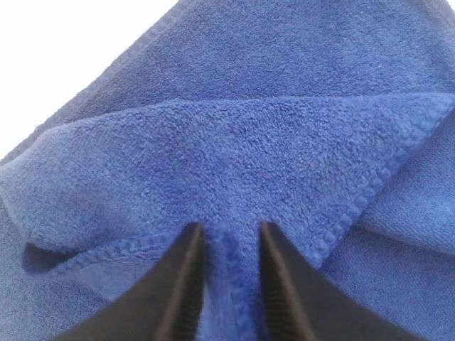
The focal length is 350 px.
Query: Self-check: in my camera frame, up or down to aim at the towel at [249, 143]? Answer in a sentence.
Result: Go up to aim at the towel at [249, 143].
Query: My fingers vs the towel at [249, 143]: how far apart, left to right? (in centimeters) Tell me briefly.
Result: From here, 0.7 cm right.
Query: With 4.3 cm more along my pointing direction, would I still be short of the towel at [249, 143]?
Result: No.
